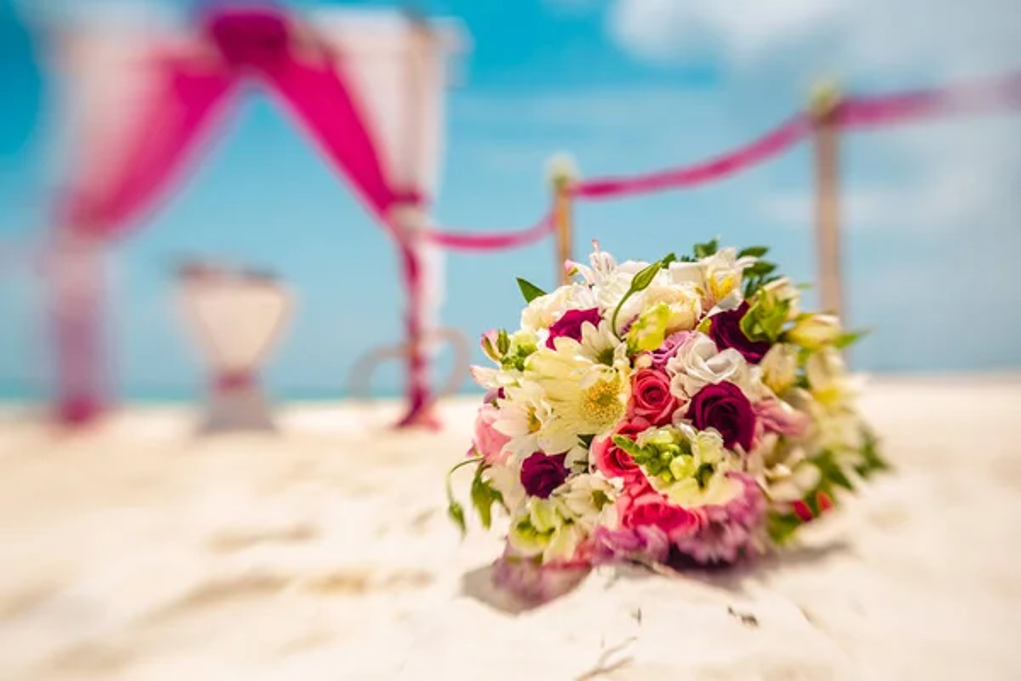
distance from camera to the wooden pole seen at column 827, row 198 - 14.7 ft
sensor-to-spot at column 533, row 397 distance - 7.0 ft
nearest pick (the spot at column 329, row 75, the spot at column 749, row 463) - the spot at column 749, row 463
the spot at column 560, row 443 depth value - 7.0 ft
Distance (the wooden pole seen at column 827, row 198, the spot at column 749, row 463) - 8.4 ft
